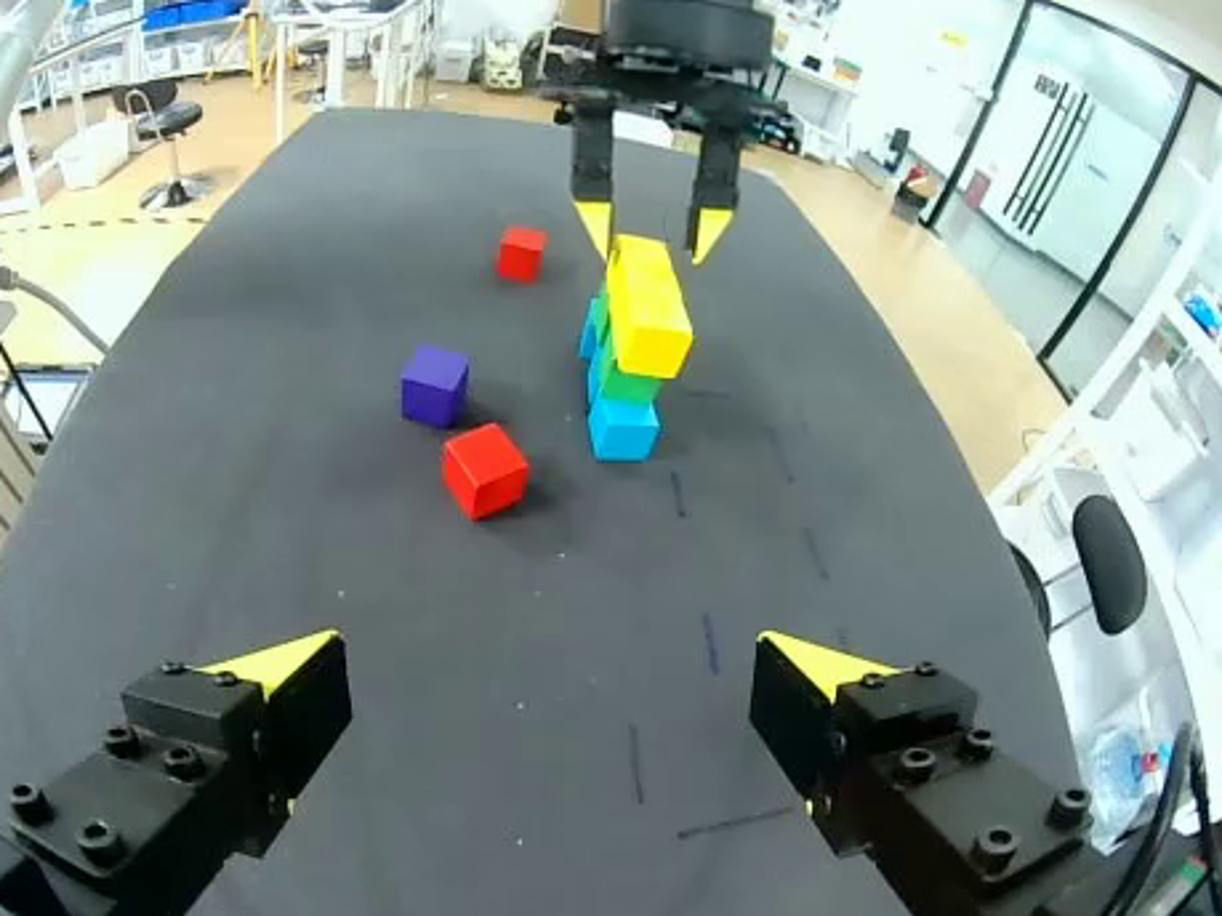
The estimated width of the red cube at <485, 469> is 0.038 metres.
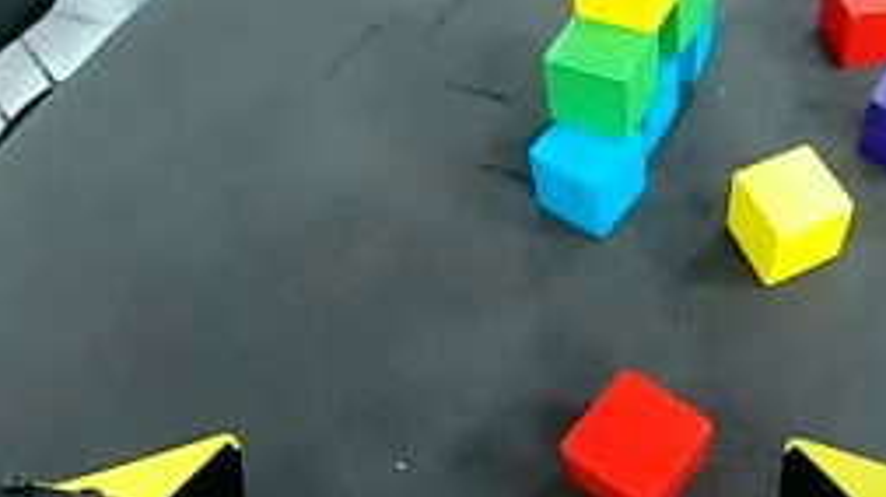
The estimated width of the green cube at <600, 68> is 0.037 metres.
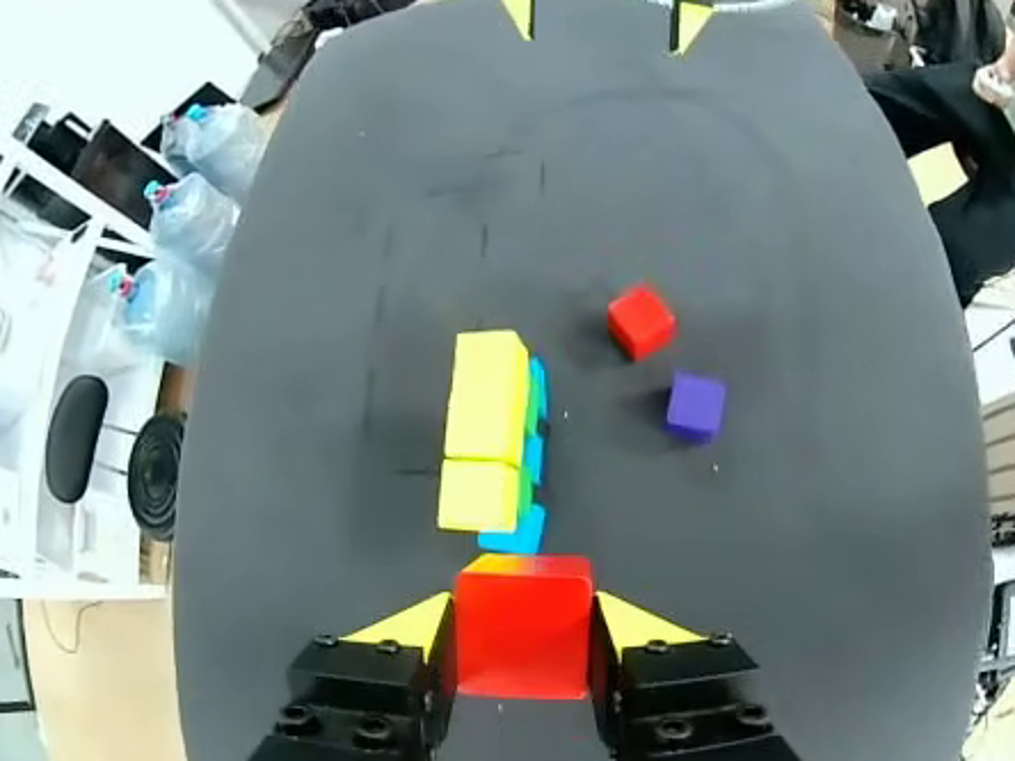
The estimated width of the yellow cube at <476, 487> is 0.036 metres.
